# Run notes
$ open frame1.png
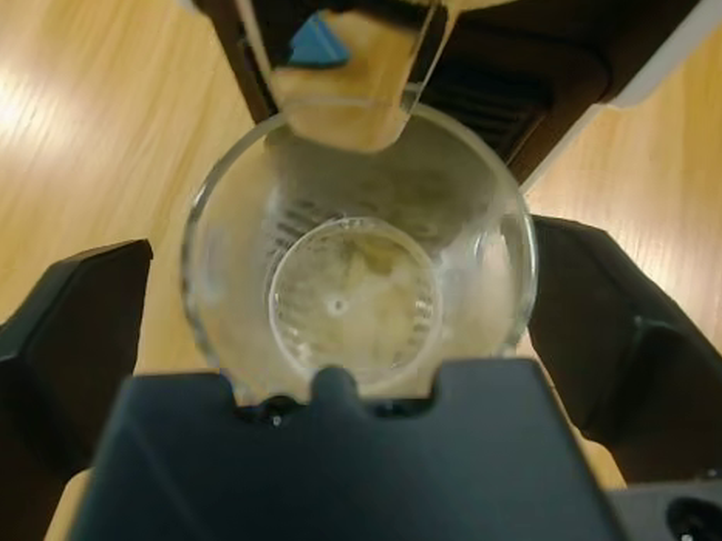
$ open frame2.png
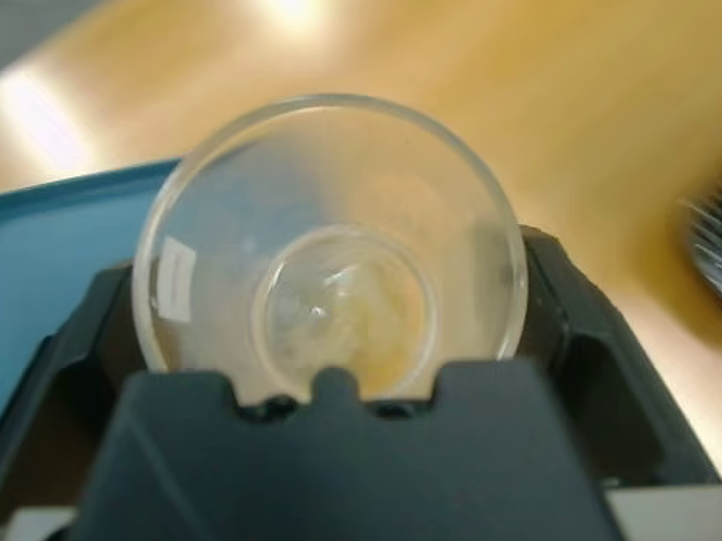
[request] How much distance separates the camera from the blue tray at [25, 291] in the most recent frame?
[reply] 25 centimeters
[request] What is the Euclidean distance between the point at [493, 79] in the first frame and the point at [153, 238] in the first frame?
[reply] 17 centimeters
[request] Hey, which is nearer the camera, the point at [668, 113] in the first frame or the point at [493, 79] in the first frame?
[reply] The point at [493, 79] in the first frame
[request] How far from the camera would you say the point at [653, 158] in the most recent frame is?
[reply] 25 centimeters
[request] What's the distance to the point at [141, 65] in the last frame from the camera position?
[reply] 28 centimeters
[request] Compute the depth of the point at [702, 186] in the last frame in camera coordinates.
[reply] 25 centimeters
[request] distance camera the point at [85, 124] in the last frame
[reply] 28 centimeters
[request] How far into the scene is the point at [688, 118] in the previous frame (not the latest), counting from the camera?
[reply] 22 centimeters
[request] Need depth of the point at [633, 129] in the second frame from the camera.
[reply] 26 centimeters
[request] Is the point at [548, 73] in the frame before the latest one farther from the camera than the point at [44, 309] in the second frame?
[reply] Nope
